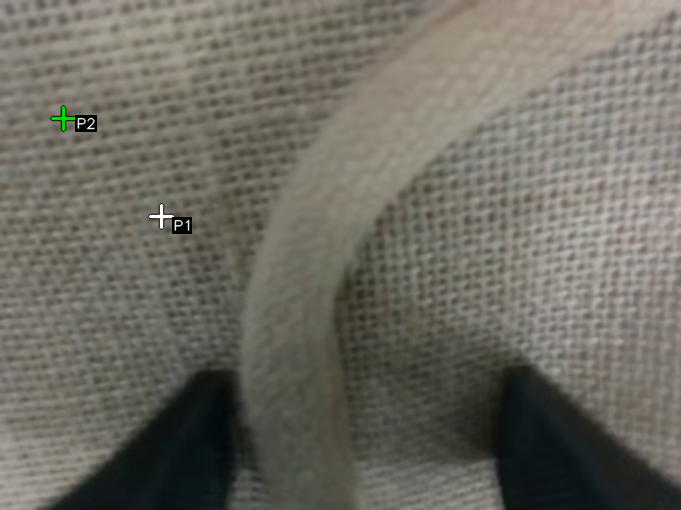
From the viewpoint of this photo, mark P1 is 100 millimetres away.
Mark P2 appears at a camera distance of 95 millimetres.
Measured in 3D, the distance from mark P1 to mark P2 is 19 millimetres.
